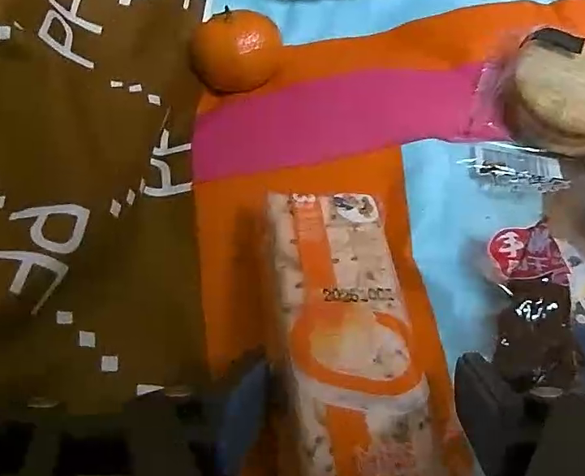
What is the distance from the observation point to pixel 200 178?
0.684ft

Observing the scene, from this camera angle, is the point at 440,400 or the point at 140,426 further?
the point at 440,400

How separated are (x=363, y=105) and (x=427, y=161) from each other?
0.109 ft

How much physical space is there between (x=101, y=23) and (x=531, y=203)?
17.6 centimetres

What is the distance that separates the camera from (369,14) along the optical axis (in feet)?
0.908

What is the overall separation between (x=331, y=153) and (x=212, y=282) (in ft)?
0.210

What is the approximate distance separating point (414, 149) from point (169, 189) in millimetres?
89

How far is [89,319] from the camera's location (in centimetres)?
15.8

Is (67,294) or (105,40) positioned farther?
(105,40)

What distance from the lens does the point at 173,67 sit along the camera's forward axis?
0.750 feet

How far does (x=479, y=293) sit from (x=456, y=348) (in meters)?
0.022

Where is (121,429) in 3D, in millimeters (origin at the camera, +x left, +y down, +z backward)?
(28, 30, -91)

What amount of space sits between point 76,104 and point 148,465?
13.5 cm

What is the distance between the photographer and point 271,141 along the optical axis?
8.58 inches

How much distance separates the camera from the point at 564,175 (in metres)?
0.216

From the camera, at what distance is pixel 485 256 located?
0.199m

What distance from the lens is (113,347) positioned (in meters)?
0.157

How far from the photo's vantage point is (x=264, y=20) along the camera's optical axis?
0.235 meters

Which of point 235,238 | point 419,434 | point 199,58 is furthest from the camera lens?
point 199,58

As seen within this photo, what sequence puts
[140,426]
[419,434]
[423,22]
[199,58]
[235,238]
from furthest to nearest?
[423,22]
[199,58]
[235,238]
[419,434]
[140,426]

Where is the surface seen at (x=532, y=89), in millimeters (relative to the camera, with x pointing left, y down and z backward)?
(-90, -56, -212)

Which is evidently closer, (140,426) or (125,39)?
(140,426)

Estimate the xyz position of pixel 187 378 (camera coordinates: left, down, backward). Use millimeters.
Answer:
(30, 39, -166)
